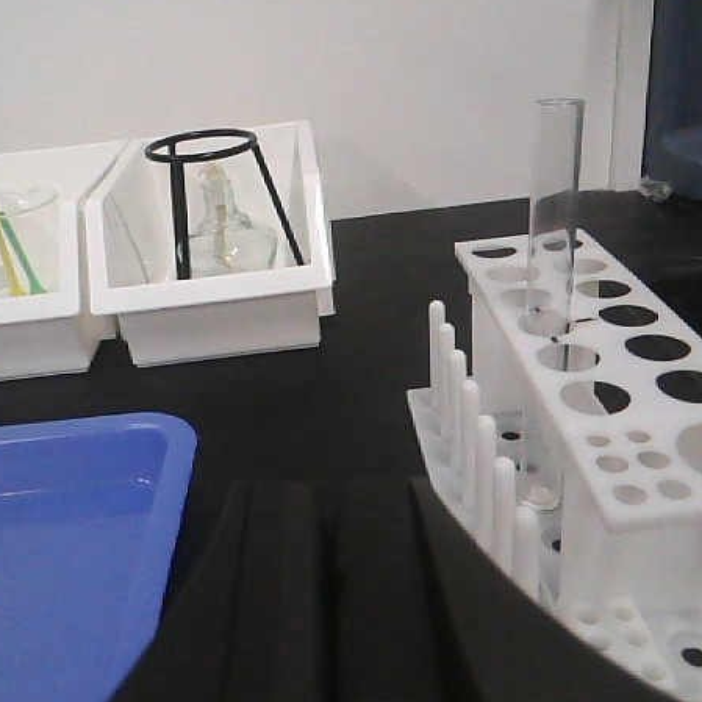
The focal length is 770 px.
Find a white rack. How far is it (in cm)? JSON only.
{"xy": [604, 455], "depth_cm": 23.7}
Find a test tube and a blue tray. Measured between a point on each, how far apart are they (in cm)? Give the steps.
Test tube: pixel (558, 116), depth: about 27.9 cm
Blue tray: pixel (0, 557), depth: about 37.3 cm
Difference in the image plane: about 30.2 cm
Depth difference = 37.3 - 27.9 = 9.4 cm
Distance = sqrt(difference in the image plane^2 + depth difference^2) = sqrt(30.2^2 + 9.4^2) = 31.6 cm
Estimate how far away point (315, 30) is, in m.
0.699
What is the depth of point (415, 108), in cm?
73.2
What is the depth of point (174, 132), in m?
0.737
